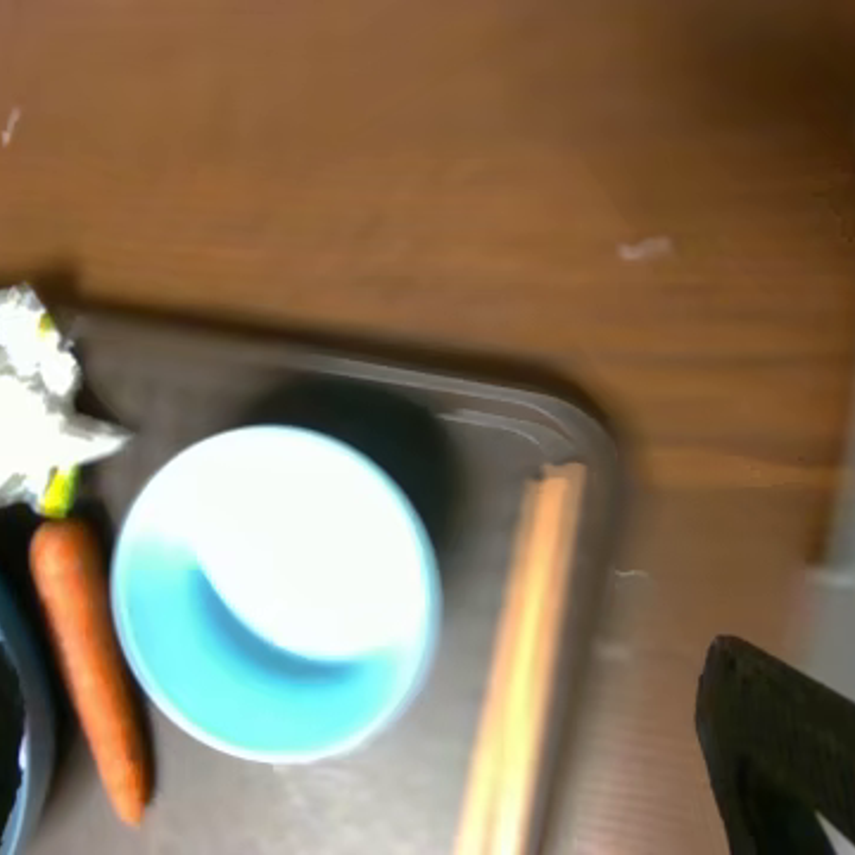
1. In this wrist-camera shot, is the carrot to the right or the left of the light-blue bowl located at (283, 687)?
Left
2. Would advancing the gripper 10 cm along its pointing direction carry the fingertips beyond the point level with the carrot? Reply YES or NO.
NO
